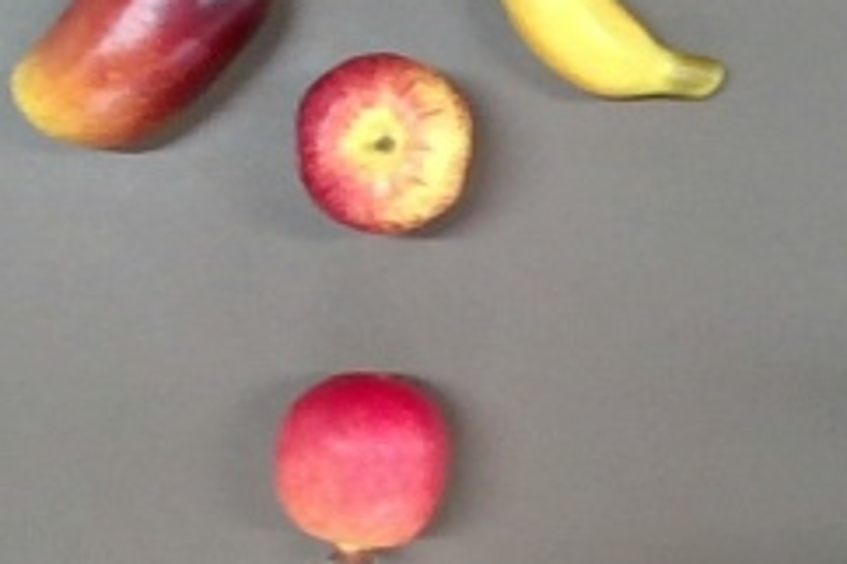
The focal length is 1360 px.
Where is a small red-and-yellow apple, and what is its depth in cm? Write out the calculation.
Position in the image: (383, 124)
Edge pixels: (385, 54), (385, 232)
Size in pixels = 232 - 54 = 178 px
True size ~ 7.2 cm
Distance from the camera = focal length * true size / size in pixels = 1360 * 7.2 / 178 = 55.0 cm
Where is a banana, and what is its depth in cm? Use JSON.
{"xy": [565, 5], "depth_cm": 55.9}
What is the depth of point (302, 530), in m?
0.654
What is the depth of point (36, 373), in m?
0.653
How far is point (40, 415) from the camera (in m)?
0.657
